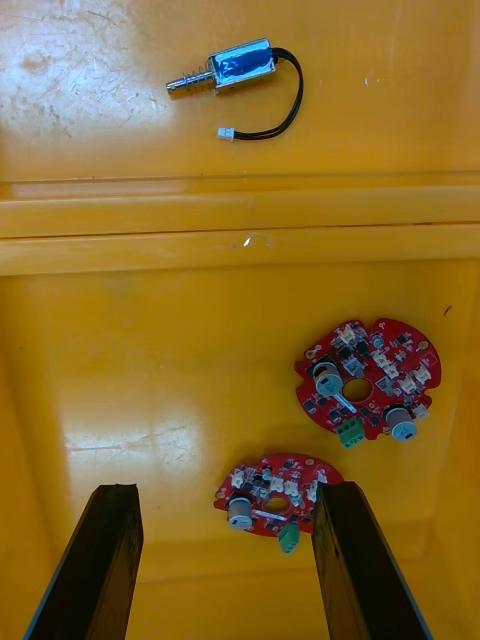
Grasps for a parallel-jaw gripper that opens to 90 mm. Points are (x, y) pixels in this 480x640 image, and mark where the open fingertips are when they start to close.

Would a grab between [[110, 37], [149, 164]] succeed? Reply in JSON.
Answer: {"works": false, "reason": "misses"}

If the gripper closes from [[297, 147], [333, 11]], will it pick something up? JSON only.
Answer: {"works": false, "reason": "misses"}

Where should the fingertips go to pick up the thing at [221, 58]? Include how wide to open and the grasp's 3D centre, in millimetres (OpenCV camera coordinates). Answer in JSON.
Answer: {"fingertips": [[228, 26], [241, 112]], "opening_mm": 39, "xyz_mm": [2, -120, 196]}

